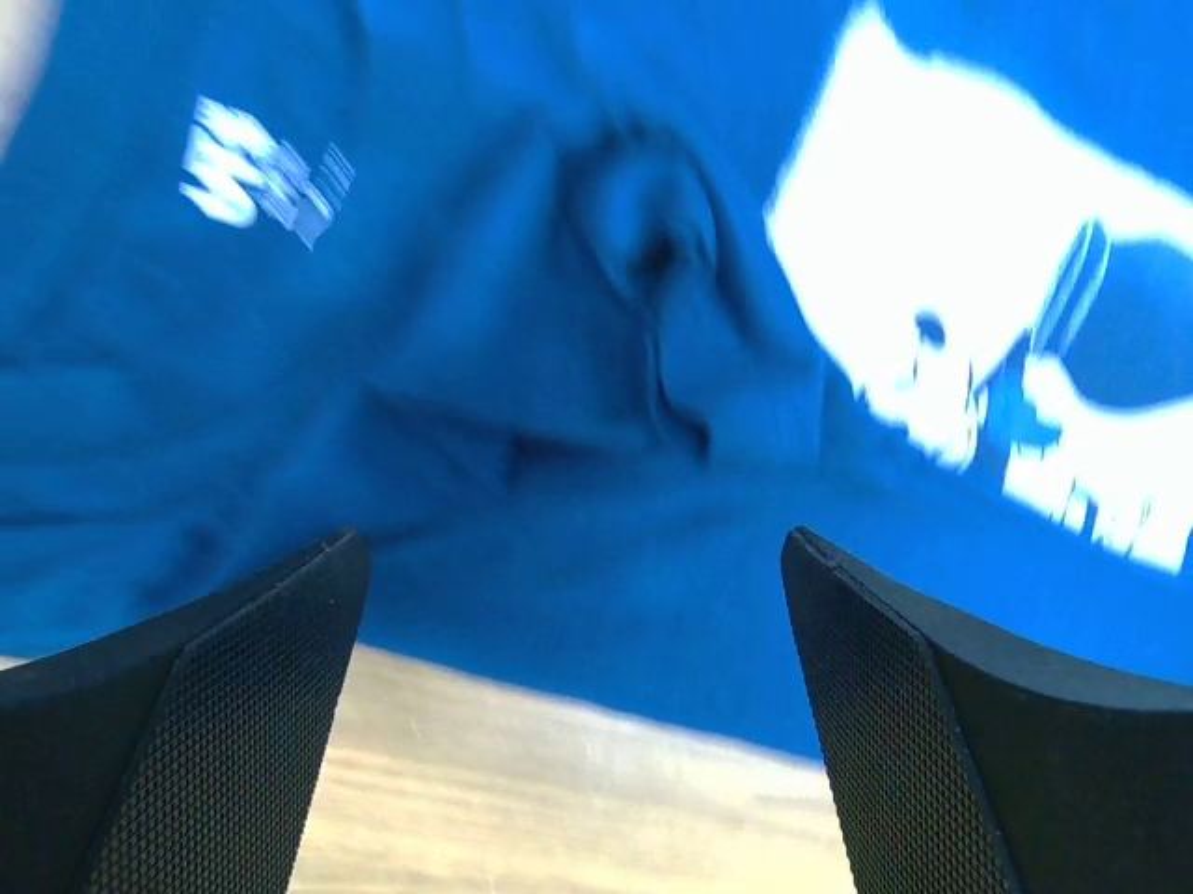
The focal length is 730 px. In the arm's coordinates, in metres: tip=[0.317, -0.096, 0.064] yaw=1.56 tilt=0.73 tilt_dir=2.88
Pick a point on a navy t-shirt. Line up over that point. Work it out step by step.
Navy t-shirt: at (562, 298)
Where the gripper would land: (538, 494)
Offset right in the picture ≈ 0.006 m
Offset up in the picture ≈ 0.051 m
Picture right, in the arm's axes = (cos(yaw), sin(yaw)) = (cos(1.56), sin(1.56)) = (0.011, 1.000)
Picture up, in the arm's axes = (-sin(yaw), cos(yaw)) = (-1.000, 0.011)
Move = offset right × picture right + offset up × picture up = 0.006 × (0.011, 1.000) + 0.051 × (-1.000, 0.011) = (-0.051, 0.007) m
New position = tip + move = (0.317, -0.096) + (-0.051, 0.007) = (0.266, -0.089) m
Length of the move = √((-0.051)² + 0.007²) = 0.051 m
Already lined up (within 0.02 m)? 0.051 ≥ 0.02, so no
